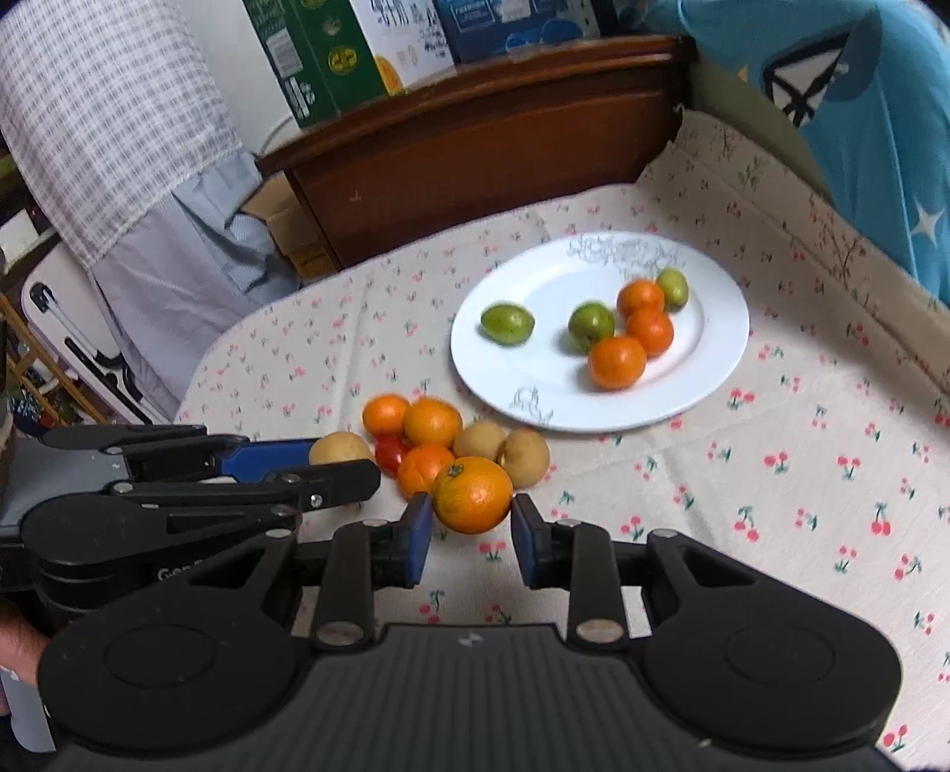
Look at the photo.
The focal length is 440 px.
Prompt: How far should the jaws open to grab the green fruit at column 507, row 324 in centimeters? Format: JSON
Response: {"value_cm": 3.6}

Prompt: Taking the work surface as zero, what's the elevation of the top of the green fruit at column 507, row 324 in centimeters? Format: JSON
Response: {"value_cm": 2.6}

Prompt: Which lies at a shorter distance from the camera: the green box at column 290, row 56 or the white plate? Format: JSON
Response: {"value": "white plate"}

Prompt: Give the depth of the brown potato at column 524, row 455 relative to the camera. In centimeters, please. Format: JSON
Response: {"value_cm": 21.6}

